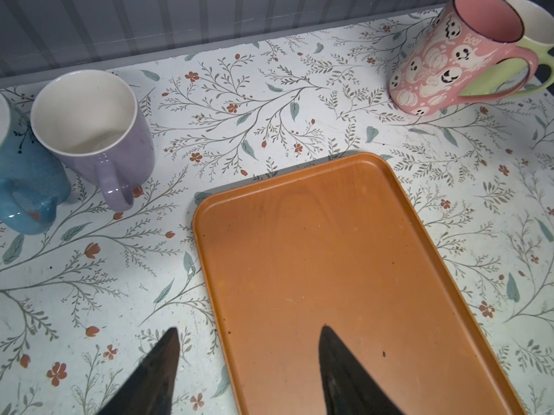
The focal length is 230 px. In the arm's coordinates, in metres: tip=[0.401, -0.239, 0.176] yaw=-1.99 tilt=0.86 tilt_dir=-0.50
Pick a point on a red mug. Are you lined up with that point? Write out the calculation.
Red mug: at (471, 38)
Going straight down, the gripper lands at: (232, 323)
Offset right in the image ≈ 0.256 m
Offset up in the image ≈ 0.273 m
Image right, in the arm's axes = (cos(yaw), sin(yaw)) = (cos(-1.99), sin(-1.99)) = (-0.407, -0.913)
Image up, in the arm's axes = (-sin(yaw), cos(yaw)) = (0.913, -0.407)
Move = offset right · image right + offset up · image up = 0.256 · (-0.407, -0.913) + 0.273 · (0.913, -0.407) = (0.145, -0.345) m
New position = tip + move = (0.401, -0.239) + (0.145, -0.345) = (0.546, -0.584) m
Distance to move = √(0.145² + (-0.345)²) = 0.374 m
Lined up (within 0.02 m)? 0.374 ≥ 0.02, so no
